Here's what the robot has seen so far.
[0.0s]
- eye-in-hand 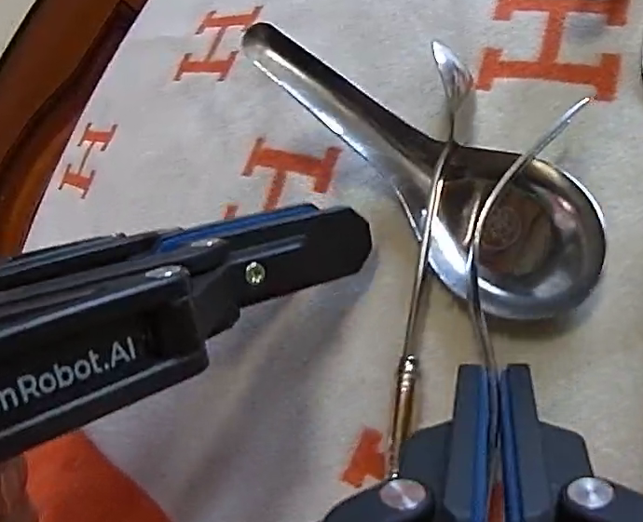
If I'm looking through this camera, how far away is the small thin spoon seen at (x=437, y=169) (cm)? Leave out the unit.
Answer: 14.6
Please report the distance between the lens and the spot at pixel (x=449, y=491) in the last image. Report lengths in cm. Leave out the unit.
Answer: 7.9
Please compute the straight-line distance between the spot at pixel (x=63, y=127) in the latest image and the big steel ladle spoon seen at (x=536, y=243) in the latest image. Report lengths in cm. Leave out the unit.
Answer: 42.3
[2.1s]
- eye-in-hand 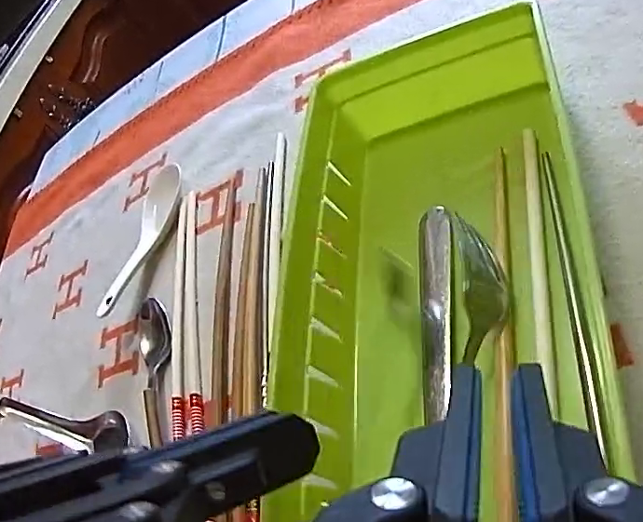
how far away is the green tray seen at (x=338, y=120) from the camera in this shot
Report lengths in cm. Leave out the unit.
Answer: 28.5
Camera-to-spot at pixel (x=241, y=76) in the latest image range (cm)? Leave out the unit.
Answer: 44.2
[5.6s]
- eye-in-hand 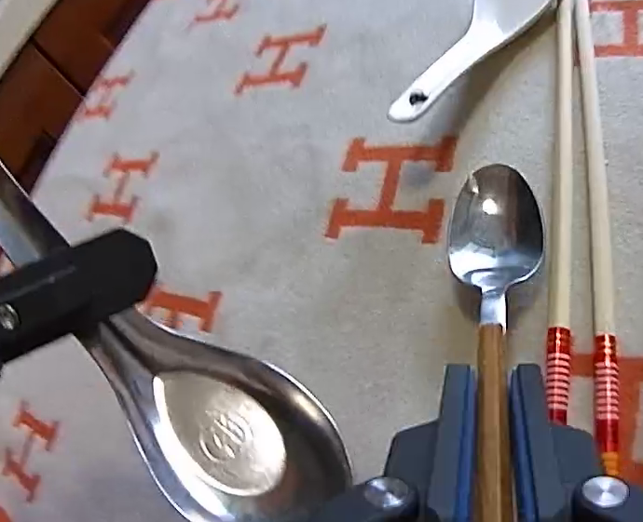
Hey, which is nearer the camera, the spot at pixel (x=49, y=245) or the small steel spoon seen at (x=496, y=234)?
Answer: spot at pixel (x=49, y=245)
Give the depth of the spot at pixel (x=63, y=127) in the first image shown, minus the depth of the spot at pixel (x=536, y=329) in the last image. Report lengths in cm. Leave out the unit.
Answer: 28.3
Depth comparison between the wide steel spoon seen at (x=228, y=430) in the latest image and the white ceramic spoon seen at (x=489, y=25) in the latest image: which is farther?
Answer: white ceramic spoon
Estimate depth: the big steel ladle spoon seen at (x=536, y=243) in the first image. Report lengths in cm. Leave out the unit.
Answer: 12.6
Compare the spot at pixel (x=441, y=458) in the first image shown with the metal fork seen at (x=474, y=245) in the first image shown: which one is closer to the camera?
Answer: spot at pixel (x=441, y=458) in the first image shown
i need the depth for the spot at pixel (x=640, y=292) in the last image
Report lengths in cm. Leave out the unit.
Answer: 14.0
